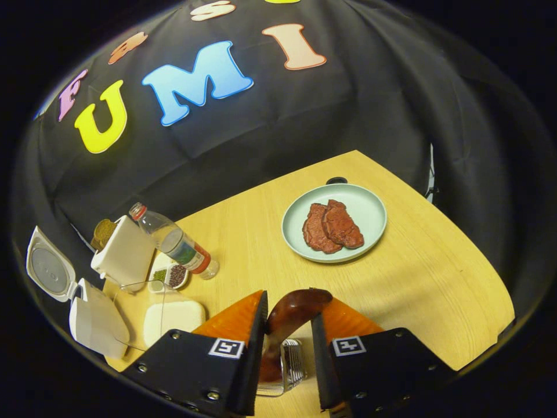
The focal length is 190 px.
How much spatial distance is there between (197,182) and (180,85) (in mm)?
451

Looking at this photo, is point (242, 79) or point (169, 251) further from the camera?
point (242, 79)

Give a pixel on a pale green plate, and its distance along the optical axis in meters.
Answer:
(361, 203), 0.356 meters

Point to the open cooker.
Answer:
(94,322)

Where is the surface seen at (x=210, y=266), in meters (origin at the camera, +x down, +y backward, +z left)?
(0.139, -0.372, 0.149)

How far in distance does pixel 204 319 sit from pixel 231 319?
26.5 cm

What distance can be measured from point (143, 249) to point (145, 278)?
0.353ft

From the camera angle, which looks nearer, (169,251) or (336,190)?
(169,251)

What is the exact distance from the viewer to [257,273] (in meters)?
0.34

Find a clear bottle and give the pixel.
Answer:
(175, 240)

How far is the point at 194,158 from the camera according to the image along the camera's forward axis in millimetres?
634

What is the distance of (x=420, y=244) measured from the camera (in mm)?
245

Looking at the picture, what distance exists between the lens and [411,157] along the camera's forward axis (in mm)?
623

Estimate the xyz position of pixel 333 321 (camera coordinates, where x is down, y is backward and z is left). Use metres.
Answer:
(0.077, -0.091, -0.033)

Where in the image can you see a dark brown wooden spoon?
(300, 302)

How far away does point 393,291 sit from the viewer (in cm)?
21.1

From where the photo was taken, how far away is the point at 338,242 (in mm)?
306

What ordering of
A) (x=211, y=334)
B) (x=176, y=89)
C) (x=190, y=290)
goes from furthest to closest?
(x=176, y=89) → (x=190, y=290) → (x=211, y=334)

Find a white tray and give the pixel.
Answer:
[172,316]

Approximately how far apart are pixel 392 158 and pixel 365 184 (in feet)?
1.33

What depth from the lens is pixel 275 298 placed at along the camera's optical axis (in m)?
0.29

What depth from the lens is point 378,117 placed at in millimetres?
578

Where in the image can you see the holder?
[126, 252]
